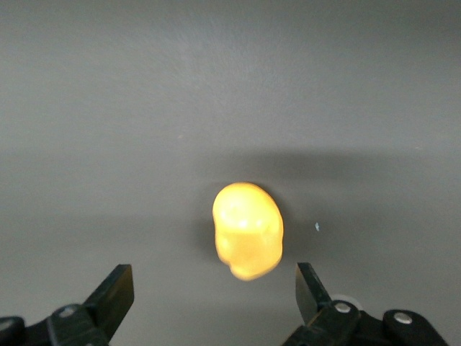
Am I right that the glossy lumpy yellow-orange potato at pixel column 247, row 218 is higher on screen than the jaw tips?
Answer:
yes
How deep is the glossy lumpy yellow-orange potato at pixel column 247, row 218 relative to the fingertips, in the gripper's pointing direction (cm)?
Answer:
approx. 8.4 centimeters
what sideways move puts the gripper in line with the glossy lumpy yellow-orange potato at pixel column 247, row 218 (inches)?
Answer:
right 0.9 inches
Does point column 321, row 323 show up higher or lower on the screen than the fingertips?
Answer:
lower
